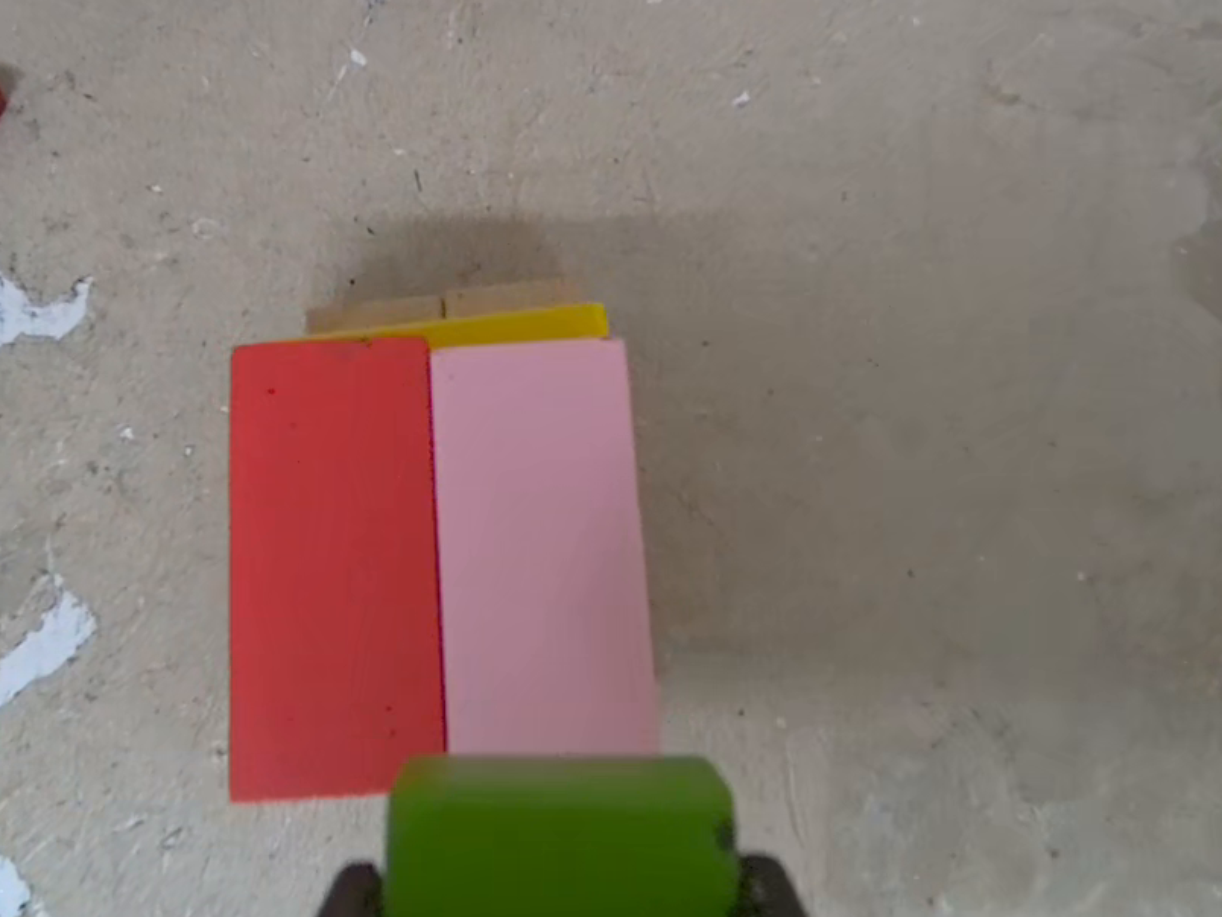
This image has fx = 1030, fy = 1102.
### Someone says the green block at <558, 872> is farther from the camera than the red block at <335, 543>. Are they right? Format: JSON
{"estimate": "no"}

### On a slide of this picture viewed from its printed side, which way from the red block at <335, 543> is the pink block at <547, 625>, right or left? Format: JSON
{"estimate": "right"}

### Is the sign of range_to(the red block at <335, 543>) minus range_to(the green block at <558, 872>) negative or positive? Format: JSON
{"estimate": "positive"}

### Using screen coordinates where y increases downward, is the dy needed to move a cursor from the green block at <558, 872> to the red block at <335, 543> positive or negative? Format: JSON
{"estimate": "negative"}

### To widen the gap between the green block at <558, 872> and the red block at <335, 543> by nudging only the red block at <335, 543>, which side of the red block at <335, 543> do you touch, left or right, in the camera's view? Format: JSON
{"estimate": "right"}

